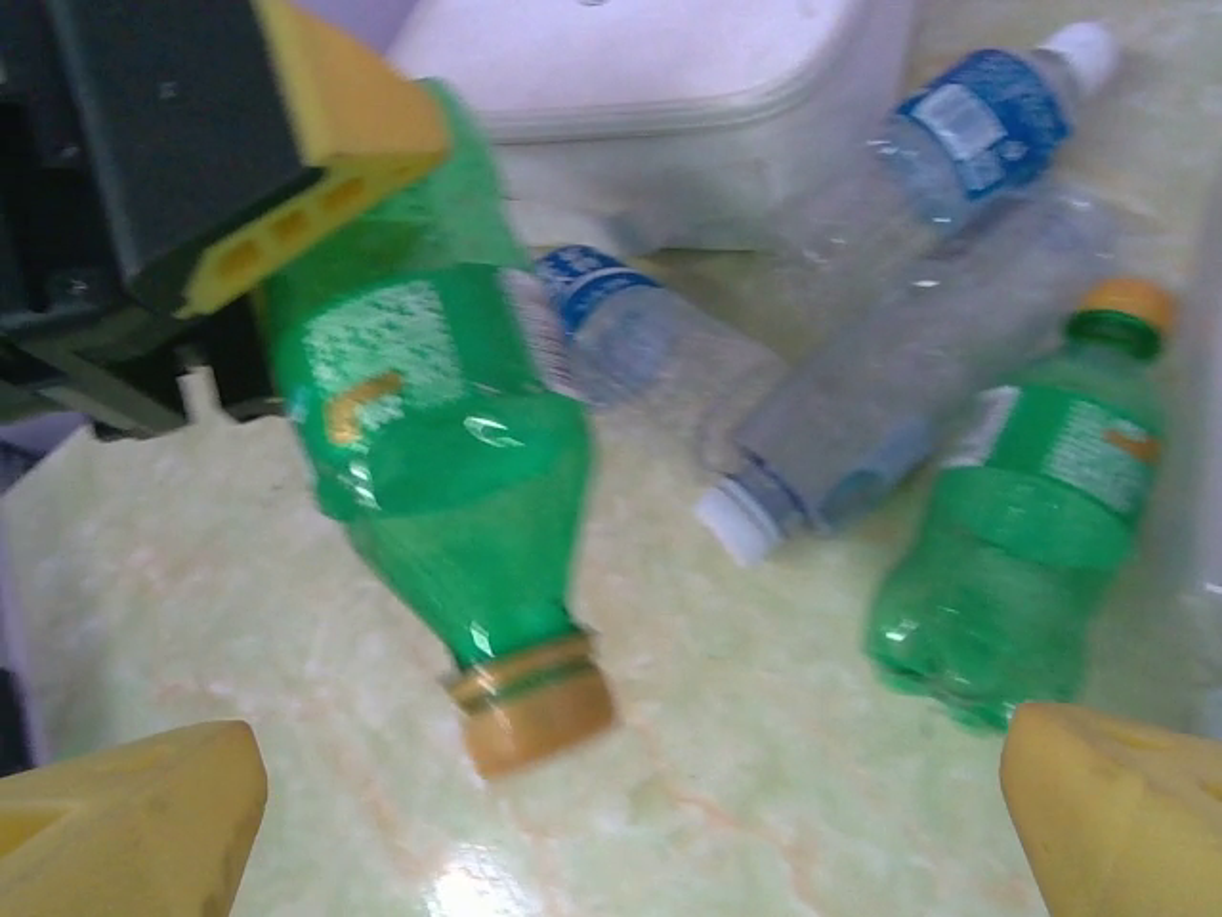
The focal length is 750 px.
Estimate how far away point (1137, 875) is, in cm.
7.0
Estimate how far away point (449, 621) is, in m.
0.14
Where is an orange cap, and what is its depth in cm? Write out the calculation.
Position in the image: (535, 707)
Edges: (464, 729), (604, 679)
Span in pixels = sqrt((604 - 464)**2 + (729 - 679)**2) = 149 px
Real span ~ 2.8 cm
Depth = focal length * real span / span in pixels = 750 * 2.8 / 149 = 14.1 cm
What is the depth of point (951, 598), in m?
0.22
